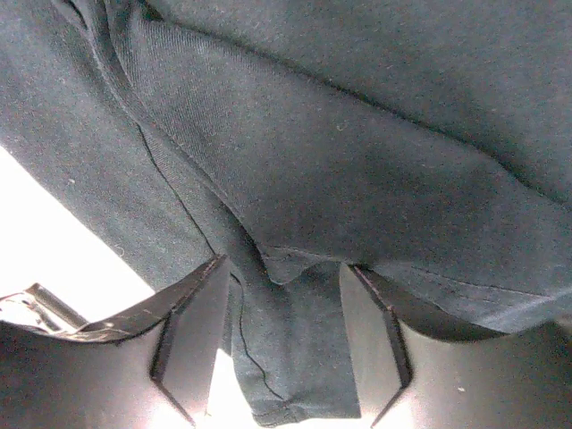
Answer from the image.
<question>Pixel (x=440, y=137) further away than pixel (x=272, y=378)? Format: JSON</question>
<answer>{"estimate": false}</answer>
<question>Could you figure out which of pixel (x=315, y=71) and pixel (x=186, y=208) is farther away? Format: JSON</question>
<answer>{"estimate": "pixel (x=186, y=208)"}</answer>
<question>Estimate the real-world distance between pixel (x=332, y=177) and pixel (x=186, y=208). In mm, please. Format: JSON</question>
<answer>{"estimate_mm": 62}</answer>
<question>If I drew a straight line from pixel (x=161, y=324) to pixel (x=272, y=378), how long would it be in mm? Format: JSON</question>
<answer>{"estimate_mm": 125}</answer>
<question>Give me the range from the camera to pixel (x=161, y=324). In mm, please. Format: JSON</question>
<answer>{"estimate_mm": 77}</answer>
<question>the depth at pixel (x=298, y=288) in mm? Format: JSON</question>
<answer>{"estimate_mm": 154}</answer>
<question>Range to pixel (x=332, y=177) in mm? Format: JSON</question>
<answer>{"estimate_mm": 115}</answer>
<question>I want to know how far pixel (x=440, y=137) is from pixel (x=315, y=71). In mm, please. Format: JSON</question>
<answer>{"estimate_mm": 41}</answer>
